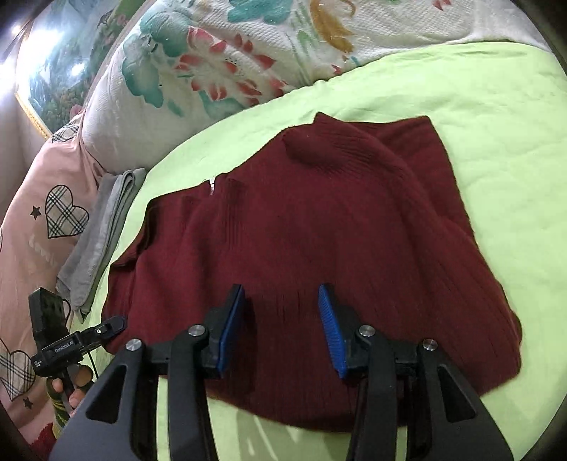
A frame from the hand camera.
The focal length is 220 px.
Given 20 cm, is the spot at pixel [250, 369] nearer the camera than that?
yep
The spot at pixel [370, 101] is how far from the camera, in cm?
21.7 cm
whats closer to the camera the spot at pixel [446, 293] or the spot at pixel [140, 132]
the spot at pixel [446, 293]
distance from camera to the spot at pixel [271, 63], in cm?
32.1 cm
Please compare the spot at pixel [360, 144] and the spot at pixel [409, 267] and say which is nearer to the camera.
the spot at pixel [409, 267]
